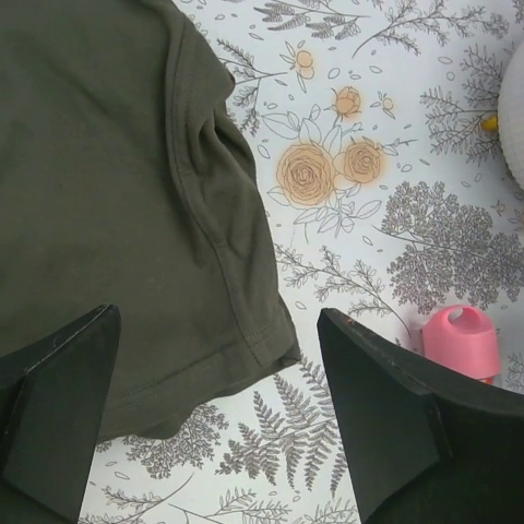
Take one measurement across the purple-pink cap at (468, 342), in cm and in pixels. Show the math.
True size ≈ 4.4 cm
Endpoints: (423, 347), (497, 339)
Size in the image = √((497 − 423)² + (347 − 339)²) = 74 px
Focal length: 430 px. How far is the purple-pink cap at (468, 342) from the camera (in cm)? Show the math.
Depth = focal length × true size ÷ size in the image = 430 × 4.4 ÷ 74 = 25.6 cm
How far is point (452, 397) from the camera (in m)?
0.074
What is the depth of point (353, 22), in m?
0.272
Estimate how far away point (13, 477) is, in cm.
7.7
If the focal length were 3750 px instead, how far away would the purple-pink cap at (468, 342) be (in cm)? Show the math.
Depth = focal length × true size ÷ size in the image = 3750 × 4.4 ÷ 74 = 223.0 cm
